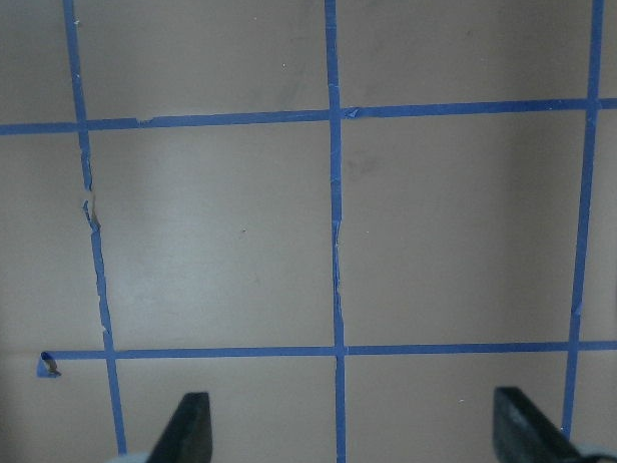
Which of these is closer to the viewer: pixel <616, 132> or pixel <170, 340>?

Pixel <616, 132>.

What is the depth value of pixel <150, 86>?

440 millimeters.

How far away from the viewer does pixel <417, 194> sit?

449 millimeters.

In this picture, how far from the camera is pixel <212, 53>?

431 millimeters.

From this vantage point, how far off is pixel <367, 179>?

449 millimeters.

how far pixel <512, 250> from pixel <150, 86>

383 millimeters.

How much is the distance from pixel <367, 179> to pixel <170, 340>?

264 millimeters.

